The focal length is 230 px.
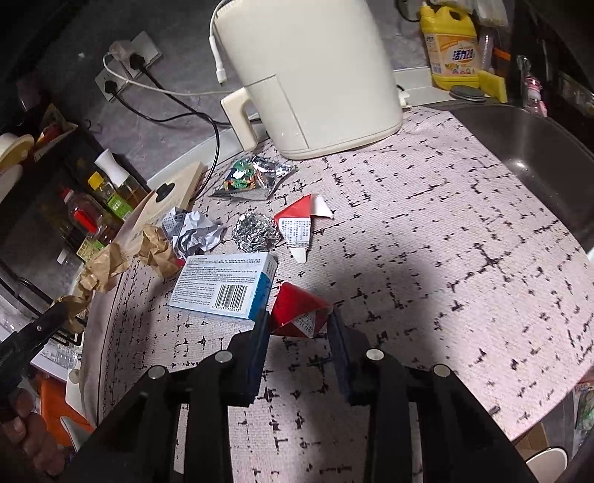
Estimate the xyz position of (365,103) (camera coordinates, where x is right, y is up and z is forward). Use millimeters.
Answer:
(84, 184, 224)

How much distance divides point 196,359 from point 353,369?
0.175 m

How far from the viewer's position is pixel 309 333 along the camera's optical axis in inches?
5.09

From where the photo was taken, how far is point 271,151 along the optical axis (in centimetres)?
37.2

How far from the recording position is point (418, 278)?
6.16 inches

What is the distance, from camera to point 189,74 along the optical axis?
0.328 metres

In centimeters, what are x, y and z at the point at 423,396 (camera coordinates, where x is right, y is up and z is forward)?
(4.5, -5.1, 6.1)

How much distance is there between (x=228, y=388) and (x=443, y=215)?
0.210 metres

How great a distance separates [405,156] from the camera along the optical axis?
0.235 meters

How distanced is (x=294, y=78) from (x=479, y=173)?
0.761 ft

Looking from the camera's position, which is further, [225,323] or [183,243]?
[183,243]

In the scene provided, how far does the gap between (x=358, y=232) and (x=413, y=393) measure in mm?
159

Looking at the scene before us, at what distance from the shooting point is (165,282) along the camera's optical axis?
28.2 centimetres

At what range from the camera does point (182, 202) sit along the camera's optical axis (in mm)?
351

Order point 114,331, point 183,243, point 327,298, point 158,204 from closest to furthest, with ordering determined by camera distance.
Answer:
point 327,298 → point 183,243 → point 114,331 → point 158,204

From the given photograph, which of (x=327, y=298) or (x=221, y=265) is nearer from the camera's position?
(x=327, y=298)

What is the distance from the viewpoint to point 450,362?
11.2cm

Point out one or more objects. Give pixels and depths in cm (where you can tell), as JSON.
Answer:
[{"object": "cream air fryer", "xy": [312, 74], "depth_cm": 19.6}, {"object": "foil ball", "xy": [253, 232], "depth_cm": 20.7}, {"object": "dark sink", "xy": [531, 149]}, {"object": "shiny snack bag", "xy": [252, 176], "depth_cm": 28.6}]
